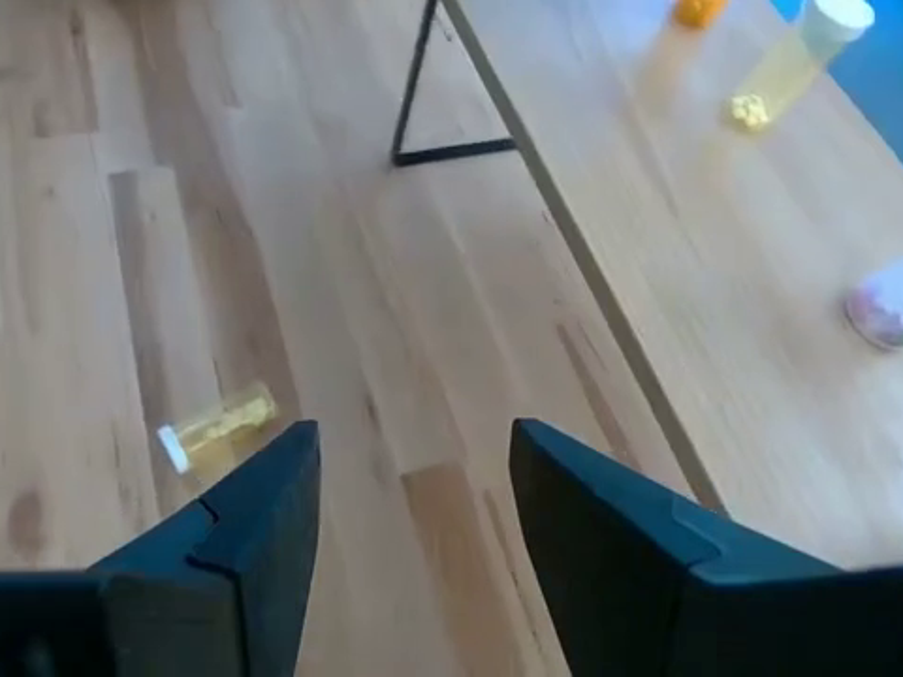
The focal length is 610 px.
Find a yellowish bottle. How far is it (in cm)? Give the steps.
Pixel: (198, 440)
Endpoints: (172, 460), (275, 413)
Apparent size = √((275 - 172)² + (460 - 413)²) = 113 px
Real size ≈ 6.2 cm
Depth = focal length × real size / apparent size = 610 × 6.2 / 113 = 33.5 cm
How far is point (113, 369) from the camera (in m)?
0.351
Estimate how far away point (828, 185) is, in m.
0.293
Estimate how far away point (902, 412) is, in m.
0.240
